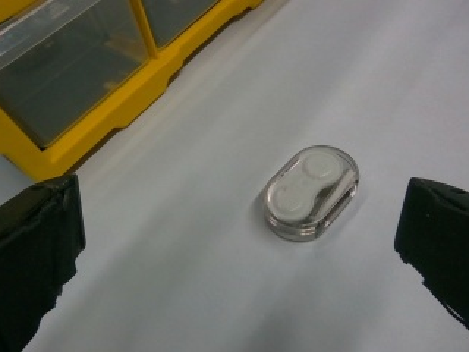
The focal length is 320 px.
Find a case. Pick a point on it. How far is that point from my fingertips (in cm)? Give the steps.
Where the fingertips would meet: pixel (236, 197), depth ≈ 11.4 cm
Case: pixel (312, 192), depth ≈ 18.3 cm
Forward = object depth − fingertip depth = 18.3 − 11.4 = 6.9 cm
Right of the fingertips ≈ 5.0 cm
Down from the fingertips ≈ 0.2 cm
Distance = √(forward² + right² + down²) = √(6.9² + 5.0² + 0.2²) = 8.5 cm
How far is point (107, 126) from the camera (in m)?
0.25
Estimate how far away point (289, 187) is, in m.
0.19
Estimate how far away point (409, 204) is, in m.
0.08
